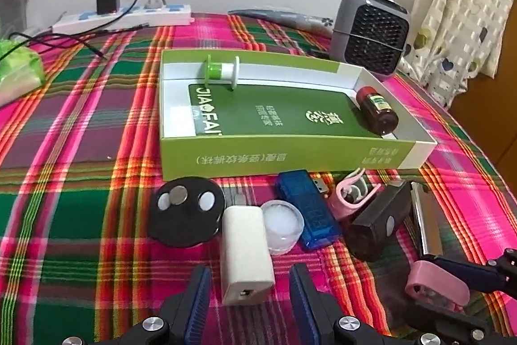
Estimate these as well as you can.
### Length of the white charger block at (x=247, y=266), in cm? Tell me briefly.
Around 4.7cm, longest side.

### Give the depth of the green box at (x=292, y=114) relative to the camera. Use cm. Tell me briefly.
The depth is 24.4cm.

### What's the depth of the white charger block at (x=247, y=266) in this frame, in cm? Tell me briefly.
11.2cm.

